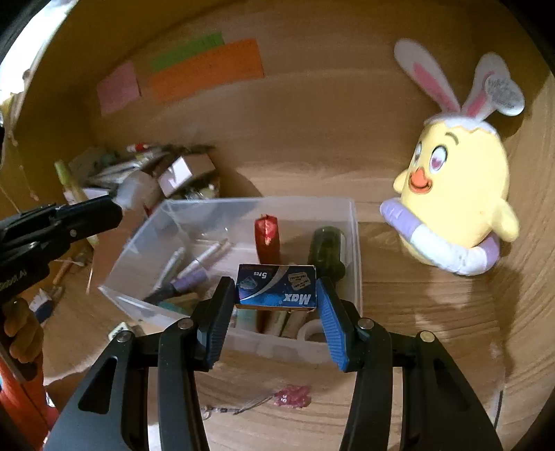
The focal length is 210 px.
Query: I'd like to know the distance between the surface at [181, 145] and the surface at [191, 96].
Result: About 97 mm.
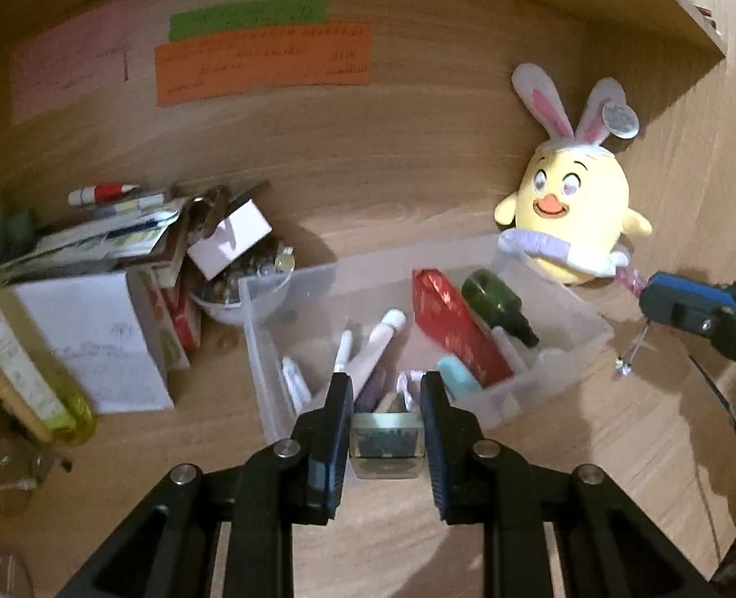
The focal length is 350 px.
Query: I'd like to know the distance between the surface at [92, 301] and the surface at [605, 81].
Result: About 577 mm.
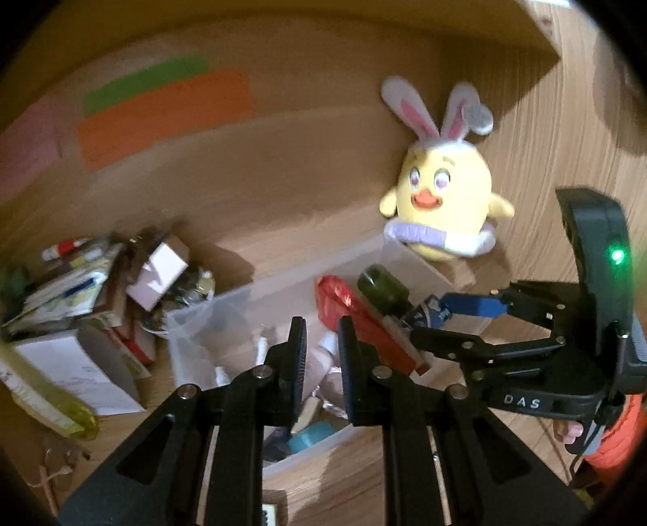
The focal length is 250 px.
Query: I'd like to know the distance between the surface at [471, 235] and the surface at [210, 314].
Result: About 318 mm.
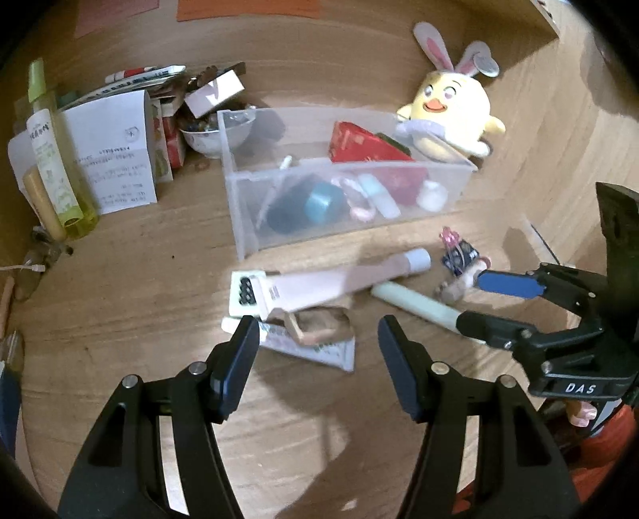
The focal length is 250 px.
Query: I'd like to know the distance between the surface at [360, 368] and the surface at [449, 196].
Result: About 214 mm.
